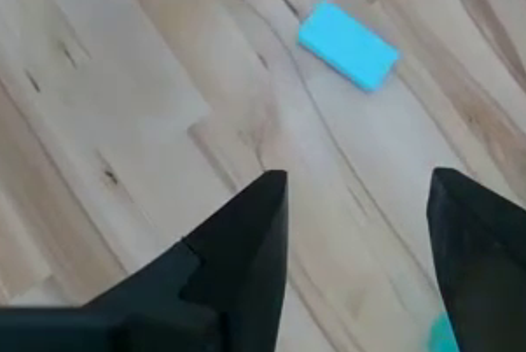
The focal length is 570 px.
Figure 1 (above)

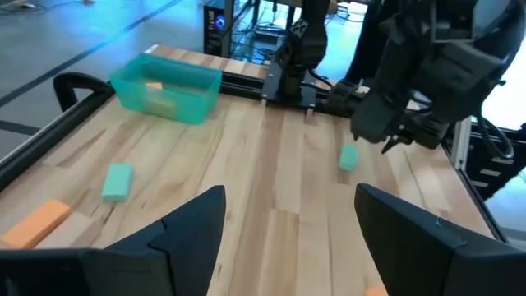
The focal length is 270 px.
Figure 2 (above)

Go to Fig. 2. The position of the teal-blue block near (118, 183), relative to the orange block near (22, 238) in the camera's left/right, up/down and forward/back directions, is 2.1 inches to the right, 1.9 inches up and 3.5 inches forward.
